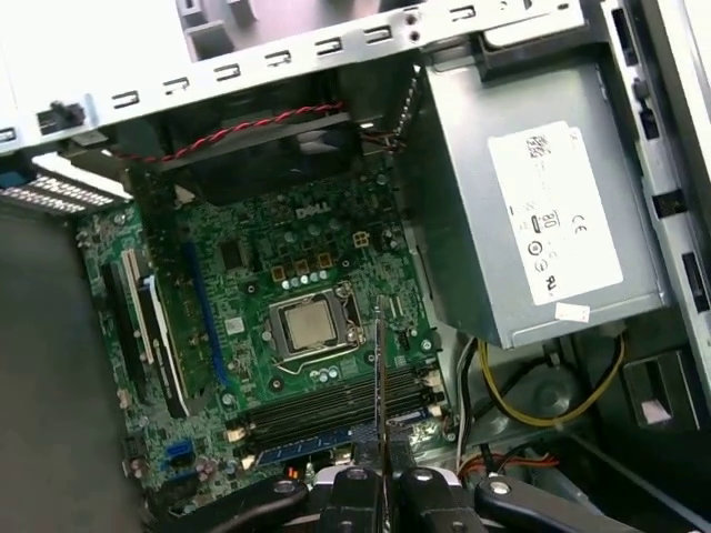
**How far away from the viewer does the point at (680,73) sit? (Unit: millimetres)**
181 millimetres

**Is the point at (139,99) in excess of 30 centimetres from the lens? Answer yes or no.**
no

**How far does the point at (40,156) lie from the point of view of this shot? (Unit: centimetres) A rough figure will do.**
21 centimetres

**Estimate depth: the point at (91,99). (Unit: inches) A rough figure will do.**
7 inches

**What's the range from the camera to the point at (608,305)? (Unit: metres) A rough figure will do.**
0.20 metres

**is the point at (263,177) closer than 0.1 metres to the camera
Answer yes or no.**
no

